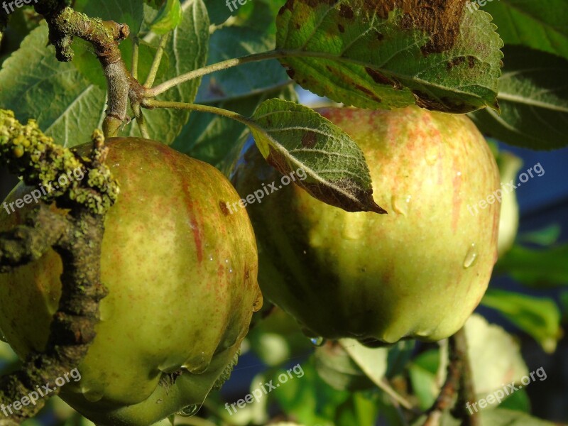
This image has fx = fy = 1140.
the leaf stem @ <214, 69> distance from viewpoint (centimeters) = 28.7
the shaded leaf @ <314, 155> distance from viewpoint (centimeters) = 27.2
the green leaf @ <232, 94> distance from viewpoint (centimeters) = 39.6
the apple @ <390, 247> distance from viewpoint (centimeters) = 31.0
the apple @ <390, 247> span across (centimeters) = 7.3
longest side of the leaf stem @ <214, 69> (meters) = 0.038
